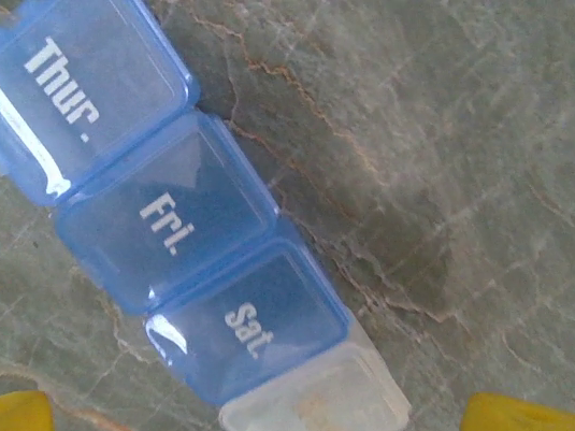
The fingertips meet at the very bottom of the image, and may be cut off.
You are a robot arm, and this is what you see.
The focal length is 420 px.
Quick check: fingertips to the blue pill organiser at (62, 88), along the approach axis, how far? Answer in centimeters. No need to be exact. Number only. Answer: 1
How far left or right should I steer the arm to line up with the blue pill organiser at (62, 88)? Answer in centimeters. No need to be exact. Answer: left by 3
Give the up/down error between the gripper's forward axis and the blue pill organiser at (62, 88), measured in the wrist camera view. Answer in centimeters. No need to be exact. Answer: up by 7
